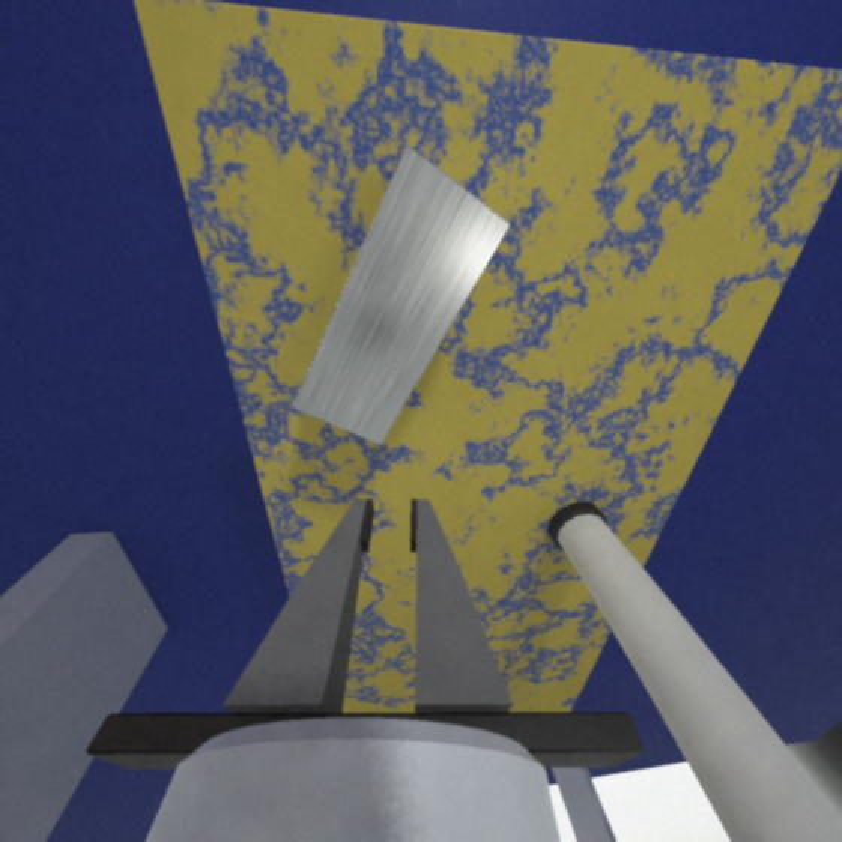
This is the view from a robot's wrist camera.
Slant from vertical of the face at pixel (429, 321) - 90°
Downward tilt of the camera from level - 62°
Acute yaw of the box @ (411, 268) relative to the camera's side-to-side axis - 60°
